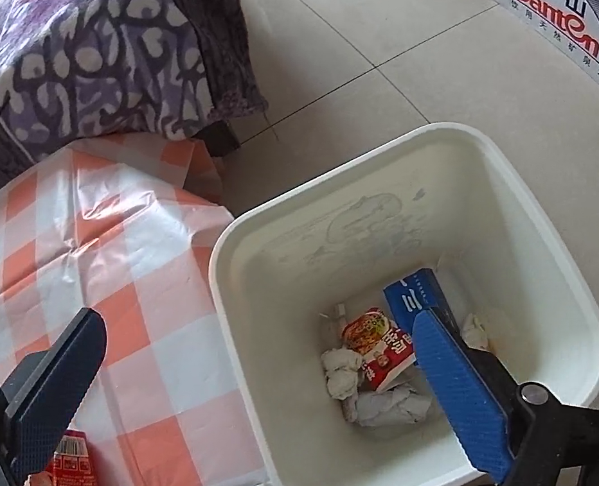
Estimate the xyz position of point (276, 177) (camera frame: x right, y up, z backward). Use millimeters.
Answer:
(-37, 103, -618)

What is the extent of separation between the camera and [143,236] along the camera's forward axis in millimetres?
312

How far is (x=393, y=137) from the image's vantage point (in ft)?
1.907

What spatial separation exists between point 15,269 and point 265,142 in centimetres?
44.3

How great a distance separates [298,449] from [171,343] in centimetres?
11.7

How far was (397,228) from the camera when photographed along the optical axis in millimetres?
372

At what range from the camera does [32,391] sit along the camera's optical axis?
0.068m

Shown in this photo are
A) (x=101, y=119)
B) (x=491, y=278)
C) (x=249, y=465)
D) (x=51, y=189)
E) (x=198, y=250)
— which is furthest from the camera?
(x=101, y=119)

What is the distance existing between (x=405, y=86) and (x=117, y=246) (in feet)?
1.695

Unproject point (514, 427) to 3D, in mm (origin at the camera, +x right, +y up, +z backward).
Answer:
(46, -40, -68)

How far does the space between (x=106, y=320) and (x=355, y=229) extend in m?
0.223

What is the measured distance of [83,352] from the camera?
91 millimetres

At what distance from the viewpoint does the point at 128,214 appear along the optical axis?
33.2cm

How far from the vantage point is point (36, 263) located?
1.087ft

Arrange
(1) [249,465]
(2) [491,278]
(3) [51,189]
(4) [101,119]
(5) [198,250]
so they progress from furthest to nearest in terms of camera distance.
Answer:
1. (4) [101,119]
2. (3) [51,189]
3. (2) [491,278]
4. (5) [198,250]
5. (1) [249,465]

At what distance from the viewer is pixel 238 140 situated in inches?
26.29

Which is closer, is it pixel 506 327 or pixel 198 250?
pixel 198 250

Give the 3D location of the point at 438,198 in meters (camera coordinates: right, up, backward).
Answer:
(0.124, 0.038, -0.338)

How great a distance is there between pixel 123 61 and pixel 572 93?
2.203ft

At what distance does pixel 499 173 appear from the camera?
246mm

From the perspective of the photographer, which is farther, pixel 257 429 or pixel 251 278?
pixel 251 278

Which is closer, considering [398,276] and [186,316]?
[186,316]

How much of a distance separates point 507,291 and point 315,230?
18.4 cm
